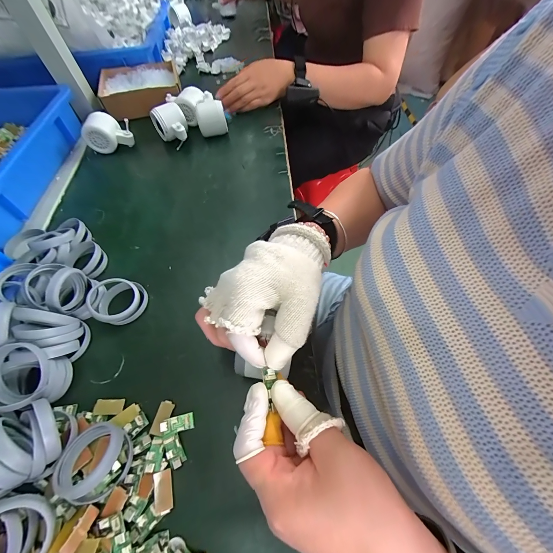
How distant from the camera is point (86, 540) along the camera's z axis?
0.22 metres

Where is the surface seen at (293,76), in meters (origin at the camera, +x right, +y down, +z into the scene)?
(0.037, -0.444, 0.577)

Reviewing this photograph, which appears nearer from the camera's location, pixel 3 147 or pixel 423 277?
pixel 423 277

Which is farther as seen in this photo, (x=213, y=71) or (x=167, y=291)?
(x=213, y=71)

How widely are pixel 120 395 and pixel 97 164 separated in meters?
0.46

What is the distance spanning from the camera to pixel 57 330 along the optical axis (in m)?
0.29

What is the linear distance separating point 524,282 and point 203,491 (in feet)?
1.01

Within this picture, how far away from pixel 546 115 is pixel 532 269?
0.09 m

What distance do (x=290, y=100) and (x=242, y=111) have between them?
111mm

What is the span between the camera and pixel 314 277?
22.2 cm

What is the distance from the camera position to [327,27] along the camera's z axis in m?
0.63

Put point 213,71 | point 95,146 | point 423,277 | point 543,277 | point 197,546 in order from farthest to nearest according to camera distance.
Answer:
point 213,71
point 95,146
point 197,546
point 423,277
point 543,277

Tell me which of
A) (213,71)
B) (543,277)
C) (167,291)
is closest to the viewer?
(543,277)

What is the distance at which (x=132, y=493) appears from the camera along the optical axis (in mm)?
235

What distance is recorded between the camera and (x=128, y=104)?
588mm

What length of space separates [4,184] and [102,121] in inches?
8.76

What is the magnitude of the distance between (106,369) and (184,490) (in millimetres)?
162

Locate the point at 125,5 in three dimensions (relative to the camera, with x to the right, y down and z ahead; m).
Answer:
(-0.422, -0.761, 0.726)

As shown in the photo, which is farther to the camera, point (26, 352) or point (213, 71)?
point (213, 71)

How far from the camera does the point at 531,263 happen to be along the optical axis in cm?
14.8

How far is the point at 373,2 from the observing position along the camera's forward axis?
0.56 meters

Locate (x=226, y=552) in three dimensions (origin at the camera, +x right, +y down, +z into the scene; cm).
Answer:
(-4.4, 23.8, 22.4)

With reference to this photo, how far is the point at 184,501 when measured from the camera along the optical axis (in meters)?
0.24
